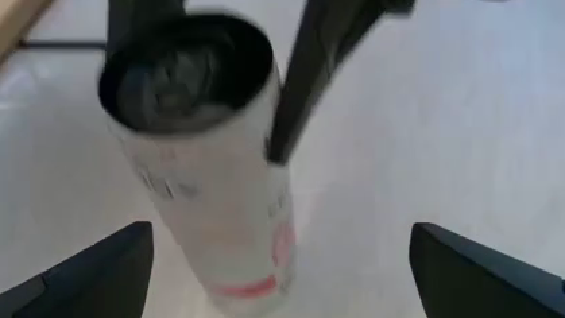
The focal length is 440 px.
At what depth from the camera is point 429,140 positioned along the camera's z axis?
1.003 feet

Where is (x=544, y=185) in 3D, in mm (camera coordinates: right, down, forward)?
(154, 16, 279)

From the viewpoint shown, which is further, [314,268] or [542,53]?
[542,53]

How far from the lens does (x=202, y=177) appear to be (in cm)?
13.6

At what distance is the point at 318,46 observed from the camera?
127 millimetres

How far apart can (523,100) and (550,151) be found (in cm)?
4.5

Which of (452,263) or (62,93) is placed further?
(62,93)

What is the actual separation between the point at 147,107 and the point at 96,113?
0.848ft

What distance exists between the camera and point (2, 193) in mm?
311

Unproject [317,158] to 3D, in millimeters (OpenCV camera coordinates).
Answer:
(23, 0, 305)

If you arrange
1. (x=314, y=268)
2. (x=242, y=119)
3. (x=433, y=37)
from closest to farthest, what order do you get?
(x=242, y=119), (x=314, y=268), (x=433, y=37)

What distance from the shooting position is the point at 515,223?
0.869ft

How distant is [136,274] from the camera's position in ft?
0.30

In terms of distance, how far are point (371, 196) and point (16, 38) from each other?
0.709 ft

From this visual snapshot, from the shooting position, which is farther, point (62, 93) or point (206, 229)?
point (62, 93)

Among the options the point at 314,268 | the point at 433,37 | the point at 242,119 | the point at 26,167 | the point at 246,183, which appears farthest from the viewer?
the point at 433,37

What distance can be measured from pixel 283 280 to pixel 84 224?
15.1cm

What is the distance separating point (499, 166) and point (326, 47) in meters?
0.20

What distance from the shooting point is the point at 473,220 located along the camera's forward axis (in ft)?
0.88

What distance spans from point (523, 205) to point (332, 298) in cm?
12.6

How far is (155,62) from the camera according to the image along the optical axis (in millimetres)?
134

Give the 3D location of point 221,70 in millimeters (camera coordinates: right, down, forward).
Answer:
(-19, -27, 133)

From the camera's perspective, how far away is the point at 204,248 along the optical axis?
0.576 ft
